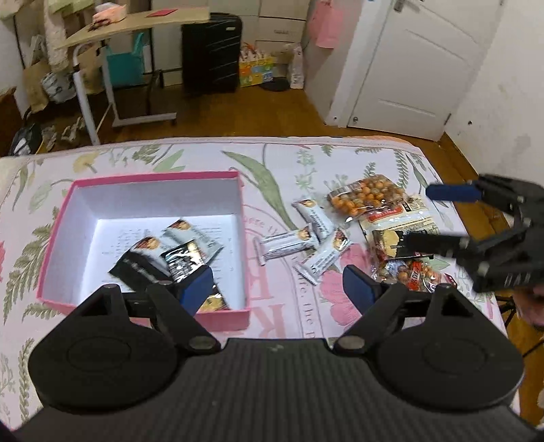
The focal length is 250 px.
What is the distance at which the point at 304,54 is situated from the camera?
1594mm

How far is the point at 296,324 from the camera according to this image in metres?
0.352

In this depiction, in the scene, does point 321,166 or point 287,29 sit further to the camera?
point 287,29

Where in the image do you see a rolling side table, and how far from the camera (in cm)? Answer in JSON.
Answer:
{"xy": [135, 24], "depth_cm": 61.8}

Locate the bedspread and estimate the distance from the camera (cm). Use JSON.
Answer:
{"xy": [272, 159], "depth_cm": 55.8}

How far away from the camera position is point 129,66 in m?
1.109

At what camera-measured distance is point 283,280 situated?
0.394 m

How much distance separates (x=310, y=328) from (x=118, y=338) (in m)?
0.341

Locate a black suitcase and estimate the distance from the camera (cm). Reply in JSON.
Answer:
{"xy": [213, 52], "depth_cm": 128.8}

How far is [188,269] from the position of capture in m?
0.347

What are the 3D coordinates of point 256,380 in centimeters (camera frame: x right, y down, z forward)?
(-0.4, 3.8, 4.8)

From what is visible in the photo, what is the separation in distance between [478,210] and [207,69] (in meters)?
1.978

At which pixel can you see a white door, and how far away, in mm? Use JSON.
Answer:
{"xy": [418, 64], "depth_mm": 1154}

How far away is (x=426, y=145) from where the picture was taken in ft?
5.321

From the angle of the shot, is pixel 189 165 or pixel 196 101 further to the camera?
pixel 196 101

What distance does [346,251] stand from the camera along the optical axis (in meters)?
0.442

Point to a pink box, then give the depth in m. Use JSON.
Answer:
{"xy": [231, 321], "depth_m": 0.285}

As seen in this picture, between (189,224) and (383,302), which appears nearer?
(383,302)

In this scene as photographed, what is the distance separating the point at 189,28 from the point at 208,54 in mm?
224

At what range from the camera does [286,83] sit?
67.97 inches

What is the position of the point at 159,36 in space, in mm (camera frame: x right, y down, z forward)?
(-731, -1101, 1203)

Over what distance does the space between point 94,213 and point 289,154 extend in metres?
0.439
